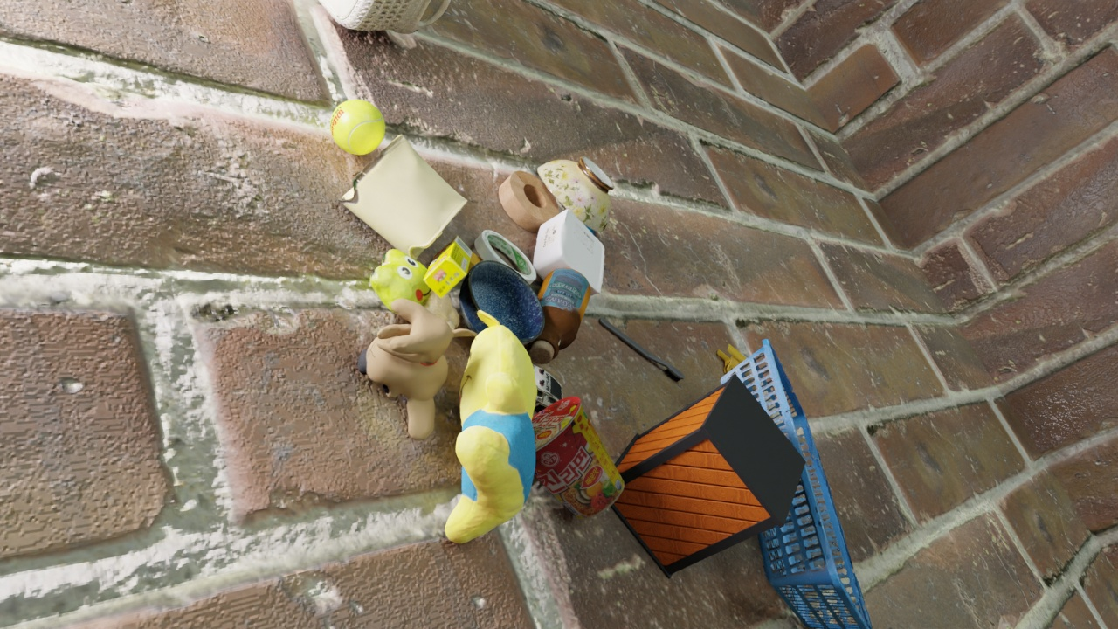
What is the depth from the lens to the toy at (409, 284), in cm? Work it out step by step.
Opposite edges: (374, 269), (458, 325)
Physical size parallel to the image plane ≈ 11.4 cm
Size in the image = sqrt((458 - 374)^2 + (325 - 269)^2) = 101 px
Focal length ≈ 800 px
Depth = focal length * physical size / size in the image = 800 * 11.4 / 101 = 90.3 cm
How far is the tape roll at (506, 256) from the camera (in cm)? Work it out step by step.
Opposite edges: (474, 240), (536, 273)
Physical size parallel to the image plane ≈ 9.2 cm
Size in the image = sqrt((536 - 474)^2 + (273 - 240)^2) = 70 px
Depth = focal length * physical size / size in the image = 800 * 9.2 / 70 = 105.1 cm
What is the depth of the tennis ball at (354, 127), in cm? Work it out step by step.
Opposite edges: (357, 98), (357, 155)
Physical size parallel to the image plane ≈ 6.9 cm
Size in the image = 155 - 98 = 57 px
Depth = focal length * physical size / size in the image = 800 * 6.9 / 57 = 96.8 cm
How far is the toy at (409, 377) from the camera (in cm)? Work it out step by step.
Opposite edges: (468, 329), (412, 439)
Physical size parallel to the image plane ≈ 12.4 cm
Size in the image = sqrt((468 - 412)^2 + (439 - 329)^2) = 123 px
Depth = focal length * physical size / size in the image = 800 * 12.4 / 123 = 80.7 cm
